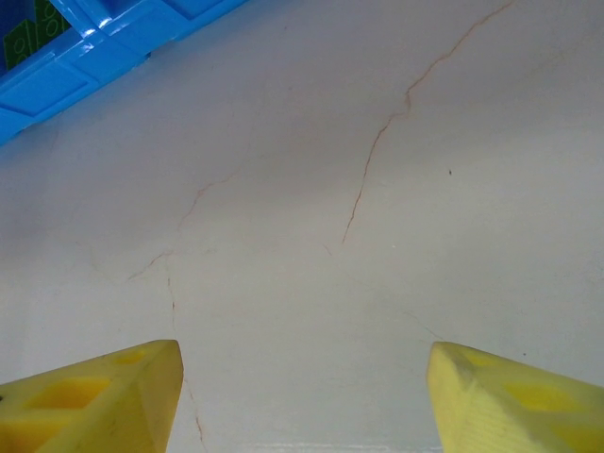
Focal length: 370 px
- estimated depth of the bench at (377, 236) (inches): 7.7
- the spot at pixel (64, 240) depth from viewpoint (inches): 11.5
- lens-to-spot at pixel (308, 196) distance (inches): 8.4
